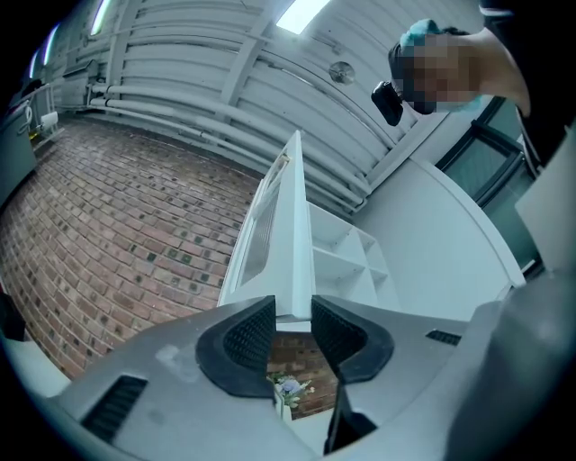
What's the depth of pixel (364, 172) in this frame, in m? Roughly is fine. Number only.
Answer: 1.60
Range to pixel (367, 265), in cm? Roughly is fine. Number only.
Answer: 71
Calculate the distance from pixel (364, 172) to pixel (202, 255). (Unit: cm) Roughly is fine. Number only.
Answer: 195
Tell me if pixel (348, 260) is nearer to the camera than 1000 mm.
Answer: yes
